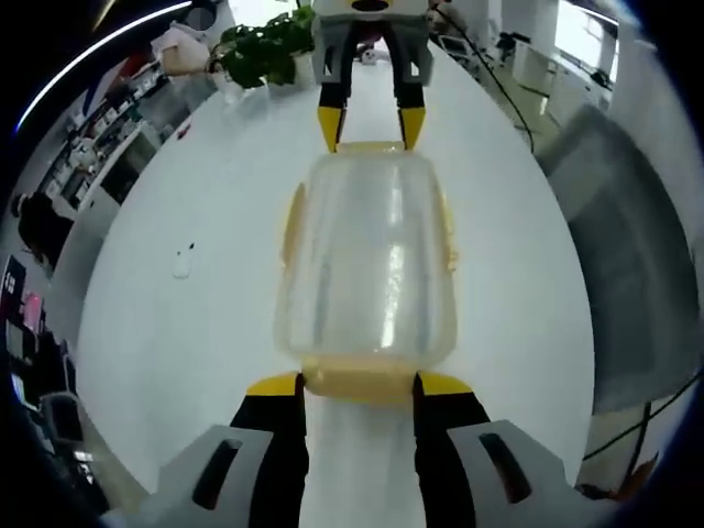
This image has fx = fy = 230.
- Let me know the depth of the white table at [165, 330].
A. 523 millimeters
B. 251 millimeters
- B. 251 millimeters
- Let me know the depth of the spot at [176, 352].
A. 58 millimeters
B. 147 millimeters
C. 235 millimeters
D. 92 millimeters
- C. 235 millimeters
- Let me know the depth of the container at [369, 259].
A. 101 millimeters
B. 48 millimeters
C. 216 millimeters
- C. 216 millimeters
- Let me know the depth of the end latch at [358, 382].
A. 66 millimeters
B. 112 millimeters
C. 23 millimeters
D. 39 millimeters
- B. 112 millimeters
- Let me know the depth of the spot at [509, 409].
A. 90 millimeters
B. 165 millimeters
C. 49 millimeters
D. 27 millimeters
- B. 165 millimeters
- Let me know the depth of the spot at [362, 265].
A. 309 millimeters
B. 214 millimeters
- B. 214 millimeters
